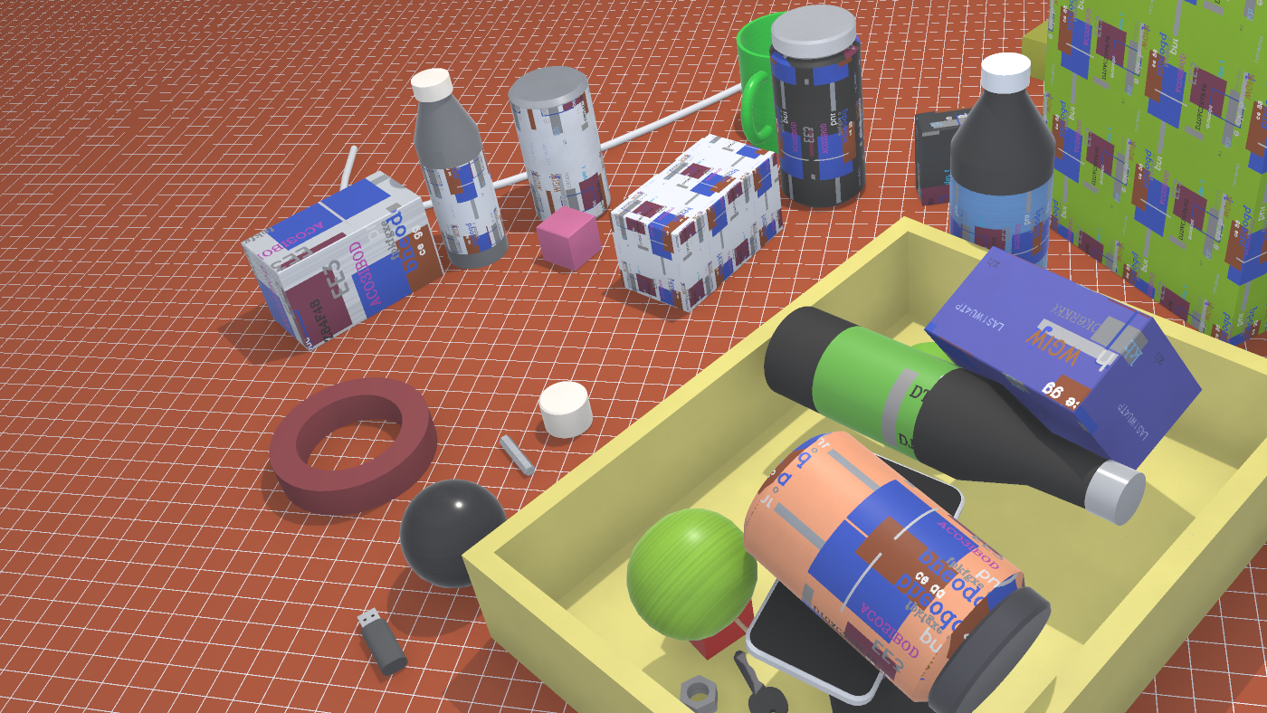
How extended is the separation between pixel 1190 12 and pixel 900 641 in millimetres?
437

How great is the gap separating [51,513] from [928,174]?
70.7 cm

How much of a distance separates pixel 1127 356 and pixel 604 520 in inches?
12.26

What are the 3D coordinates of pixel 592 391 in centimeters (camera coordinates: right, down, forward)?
(-3.0, 2.5, 91.0)

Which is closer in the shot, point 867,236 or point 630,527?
point 630,527

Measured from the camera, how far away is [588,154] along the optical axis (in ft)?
3.408

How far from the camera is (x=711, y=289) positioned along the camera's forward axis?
3.196ft

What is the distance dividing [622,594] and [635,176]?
1.556 feet

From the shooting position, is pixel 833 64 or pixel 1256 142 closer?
pixel 1256 142

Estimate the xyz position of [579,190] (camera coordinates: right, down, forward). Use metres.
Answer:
(-0.045, -0.139, 1.051)

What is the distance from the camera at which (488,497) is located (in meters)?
0.767

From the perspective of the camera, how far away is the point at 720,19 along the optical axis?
52.61 inches

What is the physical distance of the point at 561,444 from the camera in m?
0.872

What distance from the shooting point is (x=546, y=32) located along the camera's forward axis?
1377mm

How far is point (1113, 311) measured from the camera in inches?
26.16

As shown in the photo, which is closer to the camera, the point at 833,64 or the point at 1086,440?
the point at 1086,440

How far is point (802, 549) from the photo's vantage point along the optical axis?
607mm
